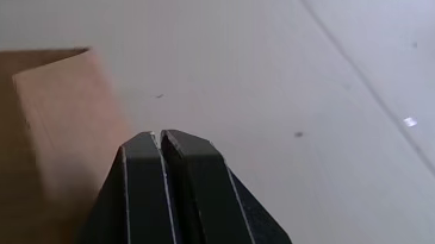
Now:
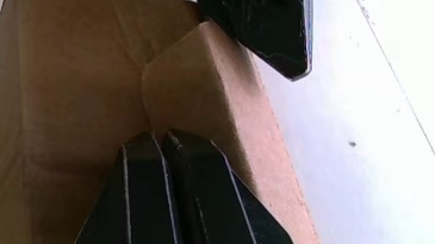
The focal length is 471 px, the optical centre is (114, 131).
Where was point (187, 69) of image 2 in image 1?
[1, 130]
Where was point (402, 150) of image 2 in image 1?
[357, 126]
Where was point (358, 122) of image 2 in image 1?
[301, 108]
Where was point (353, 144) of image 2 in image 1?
[299, 134]
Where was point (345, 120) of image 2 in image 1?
[286, 110]
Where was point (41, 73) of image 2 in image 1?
out of view
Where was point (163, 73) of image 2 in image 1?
out of view
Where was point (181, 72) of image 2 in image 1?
out of view
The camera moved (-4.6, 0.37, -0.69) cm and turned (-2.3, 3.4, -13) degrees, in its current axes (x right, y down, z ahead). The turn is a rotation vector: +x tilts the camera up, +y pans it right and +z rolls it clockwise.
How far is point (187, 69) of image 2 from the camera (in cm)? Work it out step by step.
In image 1: (1, 130)
Lens distortion: small
Without the rotation = (1, 130) rotated by (2.3, -3.4, 13) degrees = (-24, 82)
Shift in x = -24 − 187 = -211 px
Pixels from centre = -24 − 114 = -138 px
Depth = (focal length × move right − pixels from centre × move ahead) / shift = (471 × (-4.6) − (-138) × (-0.69)) / (-211) = (-2166.6 − 95.22) / (-211) = -2261.82 / (-211) = 10.7 cm
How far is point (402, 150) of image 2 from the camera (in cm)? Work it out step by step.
In image 1: (357, 126)
Lens distortion: small
Without the rotation = (357, 126) rotated by (2.3, -3.4, 13) degrees = (320, 158)
Shift in x = 320 − 402 = -82 px
Pixels from centre = 320 − 114 = 206 px
Depth = (focal length × move right − pixels from centre × move ahead) / shift = (471 × (-4.6) − 206 × (-0.69)) / (-82) = (-2166.6 − (-142.14)) / (-82) = -2024.46 / (-82) = 24.7 cm
